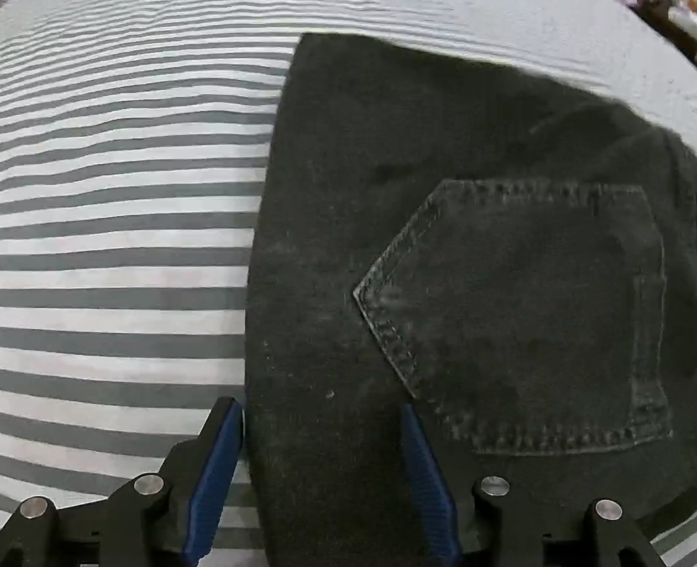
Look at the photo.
How much more depth does point (x=261, y=334) have than point (x=161, y=504)? Use inches. -> 2.2
Tell me the distance from the camera to point (x=299, y=302). Use inches. -> 5.0
Estimate how far from the lens point (x=351, y=337) is. Use inches. -> 4.8
